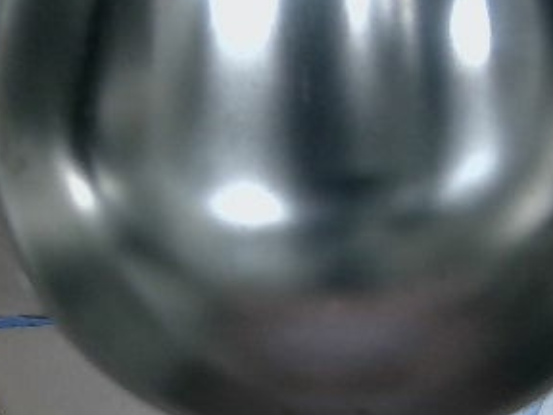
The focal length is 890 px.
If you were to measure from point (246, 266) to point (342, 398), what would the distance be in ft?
0.061

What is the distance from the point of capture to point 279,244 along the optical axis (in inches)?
3.49

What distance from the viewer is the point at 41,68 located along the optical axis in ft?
0.316

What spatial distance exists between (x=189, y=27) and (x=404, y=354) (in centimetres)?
4.0

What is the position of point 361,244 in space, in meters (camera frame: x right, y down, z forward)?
(0.009, 0.004, 0.089)

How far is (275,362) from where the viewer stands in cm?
9.3

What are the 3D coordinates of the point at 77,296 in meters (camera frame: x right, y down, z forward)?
(-0.023, 0.010, 0.100)

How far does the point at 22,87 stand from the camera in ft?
0.322

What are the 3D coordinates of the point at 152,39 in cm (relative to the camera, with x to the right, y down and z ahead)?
(-1.2, -1.7, 8.8)

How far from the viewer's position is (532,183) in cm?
9.3

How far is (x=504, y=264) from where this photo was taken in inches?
3.66

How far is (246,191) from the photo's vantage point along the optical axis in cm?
8.8

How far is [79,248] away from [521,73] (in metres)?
0.050

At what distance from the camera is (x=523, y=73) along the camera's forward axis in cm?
9.2

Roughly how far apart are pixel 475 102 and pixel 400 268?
1.8cm

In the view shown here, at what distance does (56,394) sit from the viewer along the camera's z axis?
50.5cm
